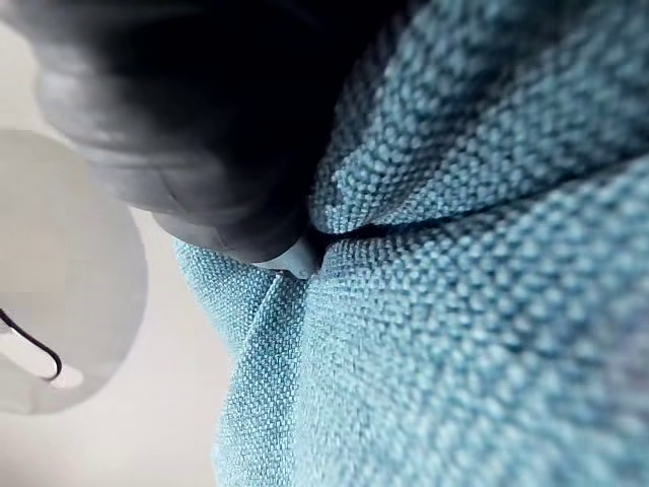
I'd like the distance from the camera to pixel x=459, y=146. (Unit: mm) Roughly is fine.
52 millimetres
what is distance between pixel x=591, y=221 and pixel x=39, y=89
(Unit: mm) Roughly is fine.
84 millimetres
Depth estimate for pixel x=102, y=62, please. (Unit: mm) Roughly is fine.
41 millimetres
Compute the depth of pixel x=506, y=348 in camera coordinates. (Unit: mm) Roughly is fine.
45 millimetres
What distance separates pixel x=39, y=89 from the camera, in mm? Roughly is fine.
47 millimetres
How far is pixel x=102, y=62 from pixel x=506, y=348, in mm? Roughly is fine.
70 millimetres
